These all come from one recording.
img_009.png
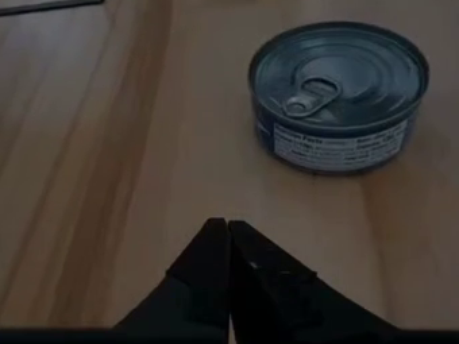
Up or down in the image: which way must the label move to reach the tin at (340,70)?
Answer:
up
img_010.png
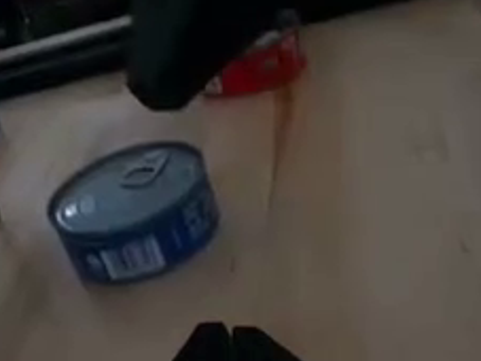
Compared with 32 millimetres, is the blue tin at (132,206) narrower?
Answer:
no
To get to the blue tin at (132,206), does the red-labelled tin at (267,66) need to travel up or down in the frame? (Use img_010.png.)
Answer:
down
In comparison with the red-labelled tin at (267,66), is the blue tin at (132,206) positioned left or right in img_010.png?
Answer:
left
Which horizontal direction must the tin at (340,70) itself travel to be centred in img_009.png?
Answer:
left
